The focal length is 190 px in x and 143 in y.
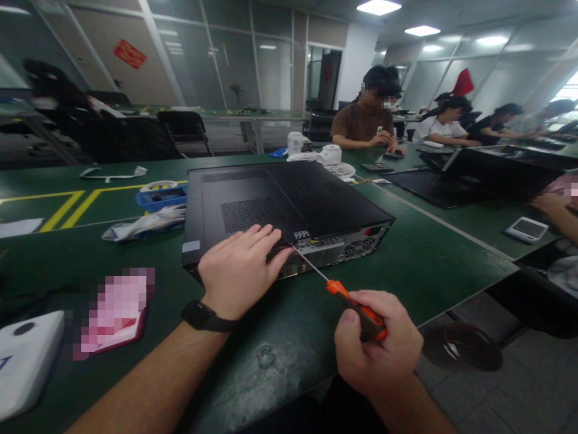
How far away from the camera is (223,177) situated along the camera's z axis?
1.653ft

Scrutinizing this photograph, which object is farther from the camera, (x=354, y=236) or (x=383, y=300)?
(x=354, y=236)

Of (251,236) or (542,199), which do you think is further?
(542,199)

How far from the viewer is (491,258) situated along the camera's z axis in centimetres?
42.4

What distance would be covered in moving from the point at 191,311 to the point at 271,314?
0.172 metres

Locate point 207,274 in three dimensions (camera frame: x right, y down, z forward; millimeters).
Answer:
(-96, 93, 244)

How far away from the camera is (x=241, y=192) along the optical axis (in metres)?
0.436

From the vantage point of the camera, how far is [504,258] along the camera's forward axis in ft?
1.395

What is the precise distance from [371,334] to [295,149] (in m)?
1.090

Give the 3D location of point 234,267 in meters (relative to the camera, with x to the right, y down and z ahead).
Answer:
(-0.063, 0.080, 0.236)

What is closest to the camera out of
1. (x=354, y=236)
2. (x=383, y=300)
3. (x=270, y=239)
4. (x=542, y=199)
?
(x=383, y=300)

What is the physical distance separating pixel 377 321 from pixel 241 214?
0.948ft

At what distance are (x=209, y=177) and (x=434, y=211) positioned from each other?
72.0 centimetres

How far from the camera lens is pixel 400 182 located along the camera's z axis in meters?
0.804

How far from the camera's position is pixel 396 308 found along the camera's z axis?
0.530ft

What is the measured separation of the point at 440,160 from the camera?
3.225ft

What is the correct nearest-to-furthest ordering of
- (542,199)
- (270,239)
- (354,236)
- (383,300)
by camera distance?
1. (383,300)
2. (270,239)
3. (354,236)
4. (542,199)

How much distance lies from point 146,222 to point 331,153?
27.40 inches

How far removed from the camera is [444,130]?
1627 mm

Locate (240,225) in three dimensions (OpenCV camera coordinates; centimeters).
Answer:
(-8.0, 2.0, 33.6)

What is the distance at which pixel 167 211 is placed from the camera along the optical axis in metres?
0.574

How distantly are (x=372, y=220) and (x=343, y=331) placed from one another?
0.245 m
